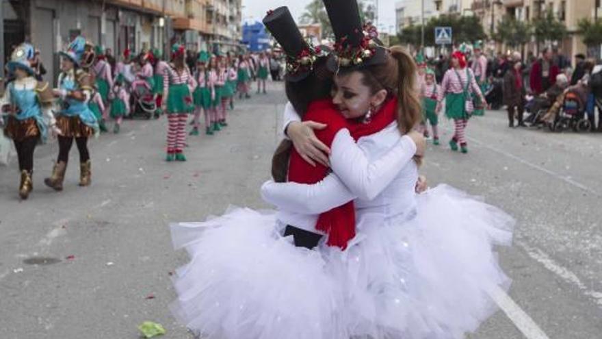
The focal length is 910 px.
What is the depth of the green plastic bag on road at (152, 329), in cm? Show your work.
Endpoints: (138, 329), (165, 329)
Actual size ≈ 17.1 cm
Size in the image = 165 - 138 = 27 px
Depth = focal length × actual size / size in the image = 910 × 17.1 / 27 = 576.3 cm
